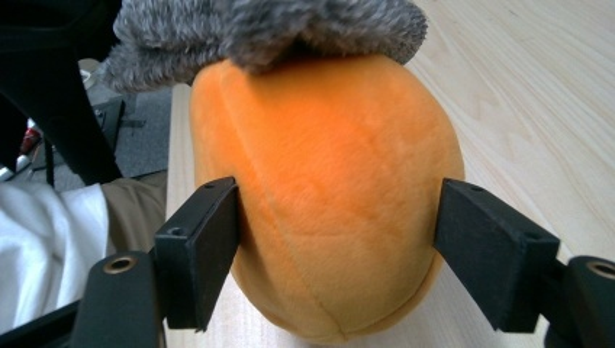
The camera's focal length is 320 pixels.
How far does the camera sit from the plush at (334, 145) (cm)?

About 8.7 cm from the camera.

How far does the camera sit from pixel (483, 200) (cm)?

About 8.0 cm from the camera.

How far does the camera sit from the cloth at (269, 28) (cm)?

About 8.5 cm from the camera.

